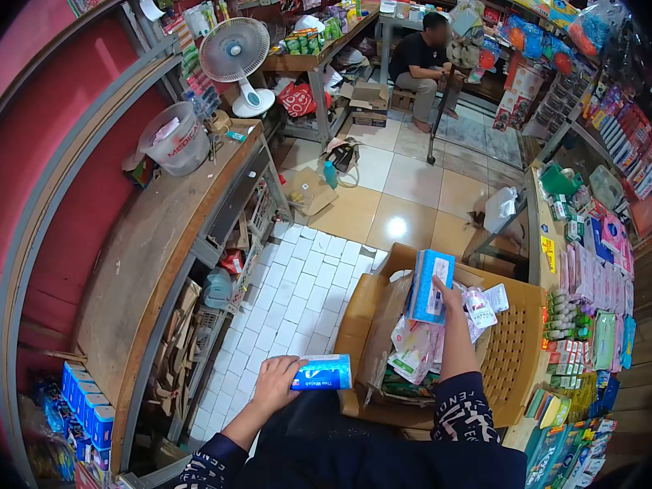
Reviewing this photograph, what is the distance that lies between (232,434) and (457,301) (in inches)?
21.94

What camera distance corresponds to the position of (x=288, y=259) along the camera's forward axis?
1.485 meters

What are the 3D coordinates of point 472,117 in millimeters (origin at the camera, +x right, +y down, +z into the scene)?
(1368, -1187, 1819)

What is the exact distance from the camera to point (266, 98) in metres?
1.173

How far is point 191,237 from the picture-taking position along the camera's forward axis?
73.0cm

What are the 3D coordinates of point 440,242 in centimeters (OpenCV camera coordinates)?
(71.4, -0.9, 144.5)

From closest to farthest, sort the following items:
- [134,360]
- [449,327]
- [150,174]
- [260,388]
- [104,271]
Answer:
[260,388] < [449,327] < [134,360] < [104,271] < [150,174]

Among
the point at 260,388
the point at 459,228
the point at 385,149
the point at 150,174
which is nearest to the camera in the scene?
the point at 260,388

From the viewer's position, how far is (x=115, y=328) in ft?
2.026

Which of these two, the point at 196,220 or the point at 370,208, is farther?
the point at 370,208

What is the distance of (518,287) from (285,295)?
1176 millimetres

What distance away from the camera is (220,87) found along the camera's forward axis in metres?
1.091

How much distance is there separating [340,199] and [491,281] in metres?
1.131

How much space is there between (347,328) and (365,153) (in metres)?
1.295

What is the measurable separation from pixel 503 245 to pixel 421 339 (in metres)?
1.229

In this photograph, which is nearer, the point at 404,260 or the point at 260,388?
the point at 260,388

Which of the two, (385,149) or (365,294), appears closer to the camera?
(365,294)

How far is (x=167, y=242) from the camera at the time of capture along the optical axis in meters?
0.736

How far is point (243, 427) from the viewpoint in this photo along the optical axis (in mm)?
344

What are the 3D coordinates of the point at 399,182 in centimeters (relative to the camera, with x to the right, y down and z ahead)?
(50.2, -42.6, 162.8)

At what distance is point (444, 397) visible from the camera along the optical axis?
32.3 cm

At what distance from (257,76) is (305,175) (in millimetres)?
747

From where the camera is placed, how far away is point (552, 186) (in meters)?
0.614
